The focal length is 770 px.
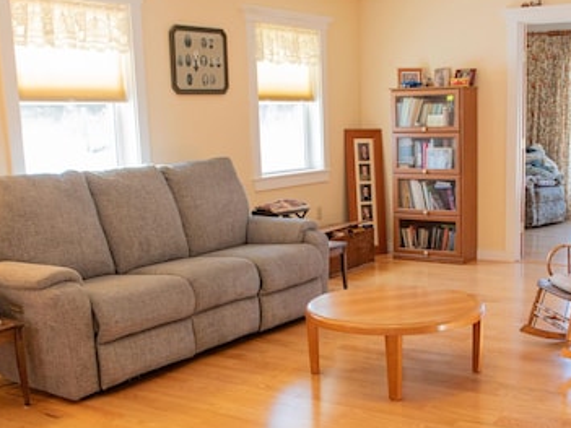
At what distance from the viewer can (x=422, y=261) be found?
7.14m

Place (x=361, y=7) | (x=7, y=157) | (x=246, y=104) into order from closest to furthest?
(x=7, y=157) → (x=246, y=104) → (x=361, y=7)

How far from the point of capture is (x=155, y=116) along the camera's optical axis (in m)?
5.53

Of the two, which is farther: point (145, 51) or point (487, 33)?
point (487, 33)

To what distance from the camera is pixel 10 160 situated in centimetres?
467

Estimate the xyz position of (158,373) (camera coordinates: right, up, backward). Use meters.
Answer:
(-0.69, -0.88, -4.29)

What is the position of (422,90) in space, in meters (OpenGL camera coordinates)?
(1.24, 1.11, -6.95)

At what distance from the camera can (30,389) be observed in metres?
4.08

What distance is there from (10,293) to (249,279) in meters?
1.37

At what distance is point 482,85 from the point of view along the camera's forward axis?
6.95m

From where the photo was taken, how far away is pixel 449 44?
707 centimetres

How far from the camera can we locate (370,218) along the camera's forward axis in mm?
7462

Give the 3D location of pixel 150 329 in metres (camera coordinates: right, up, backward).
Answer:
(-0.71, -0.61, -4.12)

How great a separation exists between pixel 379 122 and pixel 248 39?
1881 mm

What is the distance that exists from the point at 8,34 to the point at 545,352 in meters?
3.58

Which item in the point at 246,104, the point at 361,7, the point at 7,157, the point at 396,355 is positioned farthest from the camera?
the point at 361,7

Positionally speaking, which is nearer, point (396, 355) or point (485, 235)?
point (396, 355)

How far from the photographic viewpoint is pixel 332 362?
4.34m

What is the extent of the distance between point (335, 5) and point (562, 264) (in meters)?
3.14

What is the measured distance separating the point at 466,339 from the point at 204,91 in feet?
8.86

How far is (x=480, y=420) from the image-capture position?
11.1 ft

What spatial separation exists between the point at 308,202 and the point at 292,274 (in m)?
2.11

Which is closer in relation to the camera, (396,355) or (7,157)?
(396,355)
